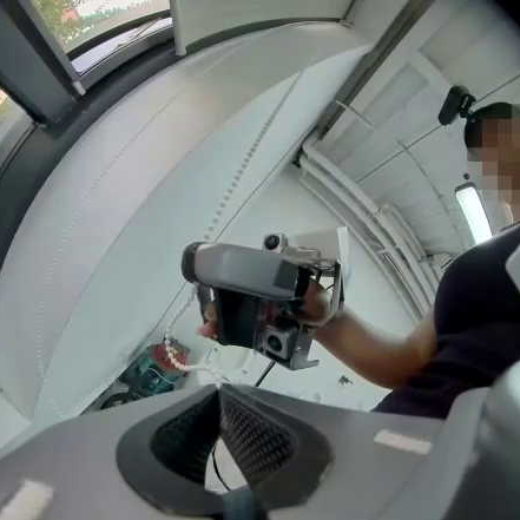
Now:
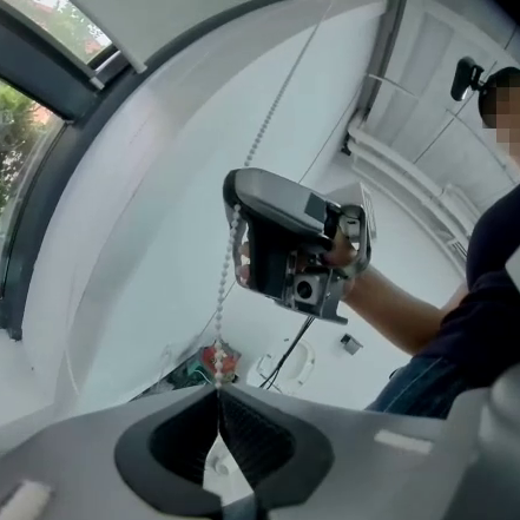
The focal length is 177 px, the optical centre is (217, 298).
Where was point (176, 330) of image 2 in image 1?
[132, 332]
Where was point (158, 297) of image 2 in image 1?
[124, 308]
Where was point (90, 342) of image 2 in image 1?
[66, 358]
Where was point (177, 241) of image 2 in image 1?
[147, 260]
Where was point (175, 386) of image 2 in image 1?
[128, 384]
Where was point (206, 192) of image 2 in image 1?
[177, 218]
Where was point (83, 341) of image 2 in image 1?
[60, 358]
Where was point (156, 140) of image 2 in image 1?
[143, 176]
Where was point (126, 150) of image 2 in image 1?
[110, 176]
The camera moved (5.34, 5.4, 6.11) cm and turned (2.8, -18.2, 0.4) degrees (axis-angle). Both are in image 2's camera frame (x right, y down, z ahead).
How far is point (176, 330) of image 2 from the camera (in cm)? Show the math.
Same point in image 1: (132, 332)
Lens distortion: too large to triangulate
Depth ~ 78.6 cm
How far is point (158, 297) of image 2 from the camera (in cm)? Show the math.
Same point in image 1: (124, 308)
Lens distortion: too large to triangulate
Depth ~ 45.3 cm
